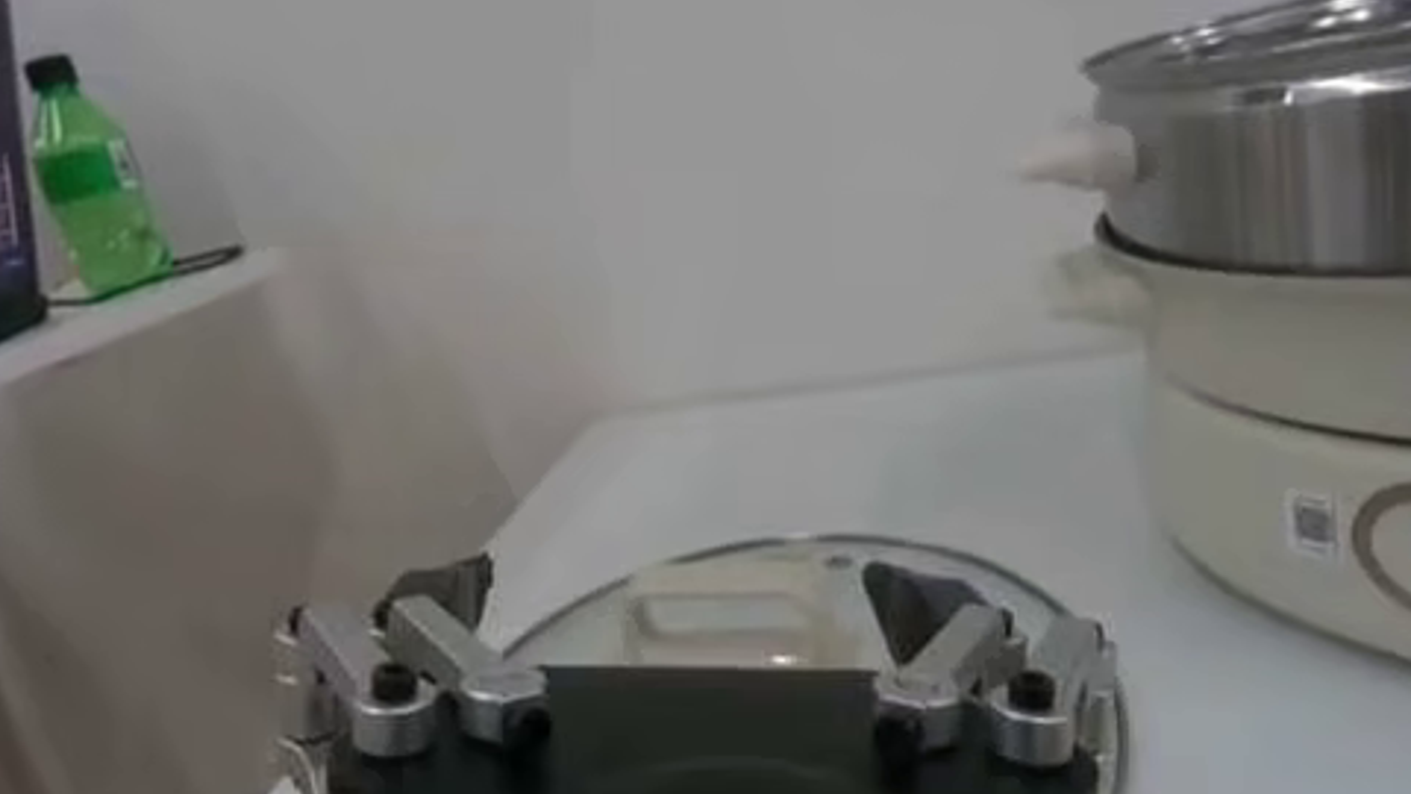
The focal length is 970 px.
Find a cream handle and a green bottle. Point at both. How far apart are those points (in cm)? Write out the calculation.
Cream handle: pixel (742, 613), depth ~ 39.3 cm
Green bottle: pixel (89, 177), depth ~ 67.0 cm
Gap in the image plane ~ 48.3 cm
Depth gap = 67.0 - 39.3 = 27.7 cm
Total distance = sqrt(gap in the image plane**2 + depth gap**2) = sqrt(48.3**2 + 27.7**2) = 55.7 cm
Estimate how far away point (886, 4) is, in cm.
67.2
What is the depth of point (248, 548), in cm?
105.2
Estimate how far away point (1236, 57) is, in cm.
31.4
